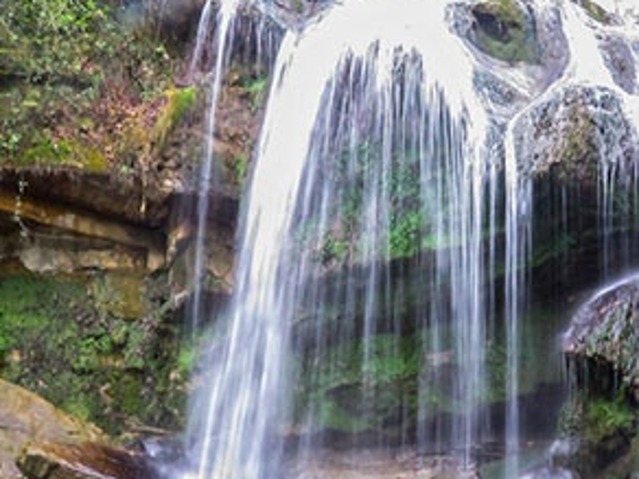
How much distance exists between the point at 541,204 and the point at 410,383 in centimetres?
343

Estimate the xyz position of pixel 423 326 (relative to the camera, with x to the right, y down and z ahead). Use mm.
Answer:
(1596, 1332, 12321)

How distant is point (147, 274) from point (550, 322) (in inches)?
259

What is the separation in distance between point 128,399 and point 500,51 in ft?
28.5

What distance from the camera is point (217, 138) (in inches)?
531

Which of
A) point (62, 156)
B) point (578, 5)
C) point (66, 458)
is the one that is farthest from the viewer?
point (578, 5)

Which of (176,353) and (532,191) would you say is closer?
(532,191)

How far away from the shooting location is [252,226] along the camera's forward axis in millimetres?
13001

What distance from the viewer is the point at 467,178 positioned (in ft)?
38.6

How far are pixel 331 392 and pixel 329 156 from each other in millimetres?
3657

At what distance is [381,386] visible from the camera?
1251cm

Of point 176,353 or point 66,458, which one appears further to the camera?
point 176,353

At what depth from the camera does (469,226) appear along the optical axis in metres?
11.6

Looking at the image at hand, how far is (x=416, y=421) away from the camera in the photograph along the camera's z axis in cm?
1244

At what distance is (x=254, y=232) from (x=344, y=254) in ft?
4.97

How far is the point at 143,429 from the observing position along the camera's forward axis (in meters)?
13.3

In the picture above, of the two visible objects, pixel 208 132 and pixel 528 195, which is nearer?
pixel 528 195

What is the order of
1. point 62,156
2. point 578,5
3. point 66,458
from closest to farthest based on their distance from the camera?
point 66,458
point 62,156
point 578,5

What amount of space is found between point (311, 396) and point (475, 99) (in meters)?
5.23

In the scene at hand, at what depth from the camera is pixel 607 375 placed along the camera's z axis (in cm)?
1048

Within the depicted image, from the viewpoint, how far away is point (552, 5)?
50.6ft

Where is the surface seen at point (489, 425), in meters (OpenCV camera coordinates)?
(2.55, 2.79, 11.98)

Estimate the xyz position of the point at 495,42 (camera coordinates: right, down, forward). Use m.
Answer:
(3.21, -3.56, 14.67)
